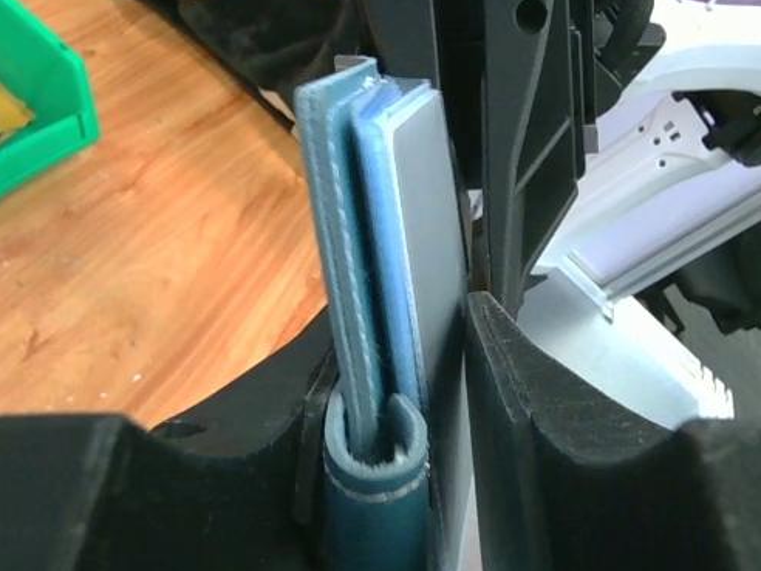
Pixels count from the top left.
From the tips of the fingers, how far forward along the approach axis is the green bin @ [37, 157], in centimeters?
25.2 cm
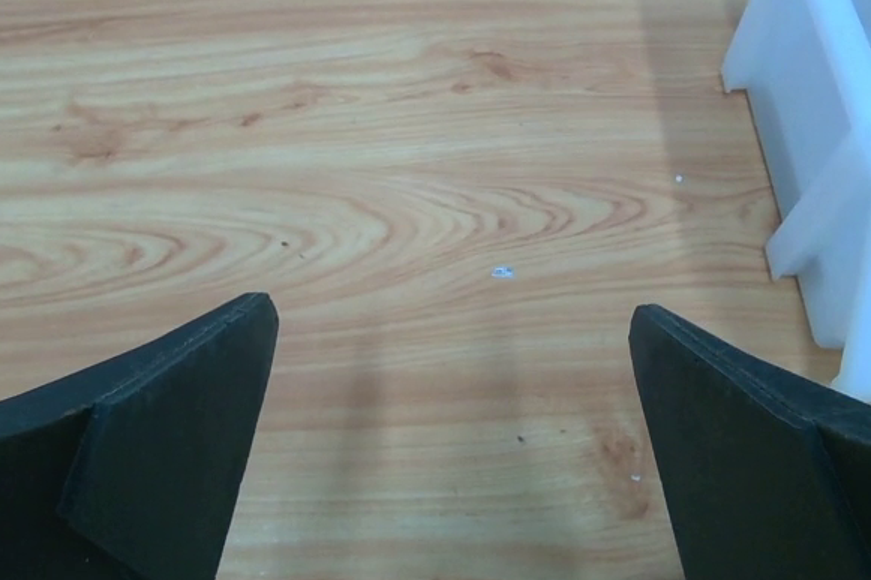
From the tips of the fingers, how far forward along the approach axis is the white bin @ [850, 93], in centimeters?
6.5 cm
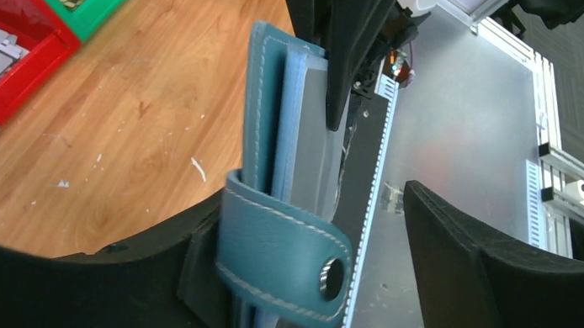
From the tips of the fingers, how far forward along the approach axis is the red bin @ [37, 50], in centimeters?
21.0 cm
